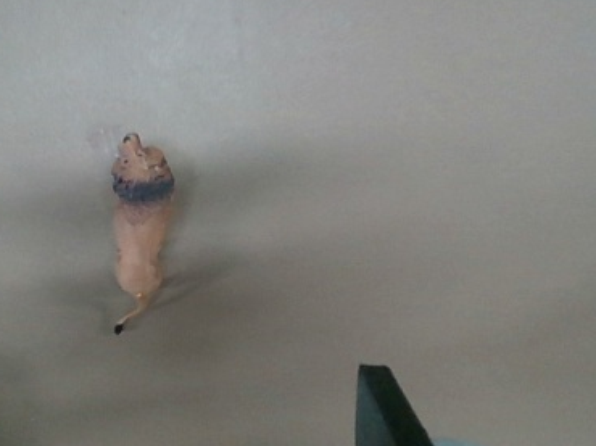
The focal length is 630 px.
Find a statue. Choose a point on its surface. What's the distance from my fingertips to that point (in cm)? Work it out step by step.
Where the fingertips would meet: at (175, 379), depth ≈ 16.4 cm
Statue: at (140, 231), depth ≈ 33.6 cm
Ahead = object depth - fingertip depth = 33.6 - 16.4 = 17.2 cm
Right of the fingertips ≈ -2.9 cm
Down from the fingertips ≈ -1.5 cm
Distance = √(ahead² + right² + down²) = √(17.2² + (-2.9)² + (-1.5)²) = 17.5 cm
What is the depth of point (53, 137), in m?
0.38
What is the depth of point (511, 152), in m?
0.41
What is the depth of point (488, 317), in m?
0.41
